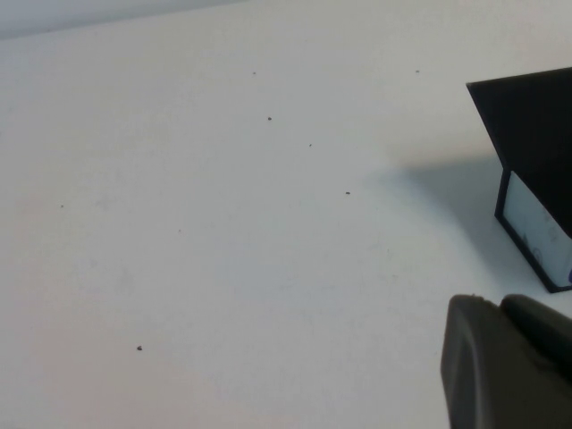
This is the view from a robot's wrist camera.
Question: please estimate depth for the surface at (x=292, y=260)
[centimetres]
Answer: 35.8 centimetres.

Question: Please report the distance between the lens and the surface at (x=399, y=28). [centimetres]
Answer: 61.7 centimetres.

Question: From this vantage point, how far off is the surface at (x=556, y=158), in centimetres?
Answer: 30.0 centimetres.

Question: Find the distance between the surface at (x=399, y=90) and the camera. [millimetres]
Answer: 508 millimetres.

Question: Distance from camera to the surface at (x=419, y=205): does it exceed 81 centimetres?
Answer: No.

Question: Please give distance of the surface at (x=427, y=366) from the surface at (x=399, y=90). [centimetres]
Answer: 30.2 centimetres.

